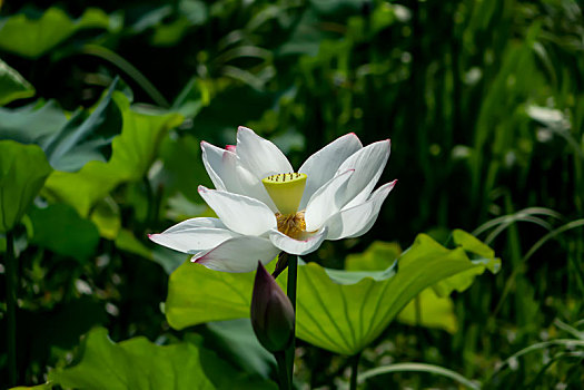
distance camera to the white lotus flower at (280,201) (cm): 87.5
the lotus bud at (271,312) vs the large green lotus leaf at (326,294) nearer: lotus bud
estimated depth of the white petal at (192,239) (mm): 846
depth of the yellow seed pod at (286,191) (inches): 34.0
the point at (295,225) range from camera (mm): 892
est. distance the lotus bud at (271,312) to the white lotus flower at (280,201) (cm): 11.4
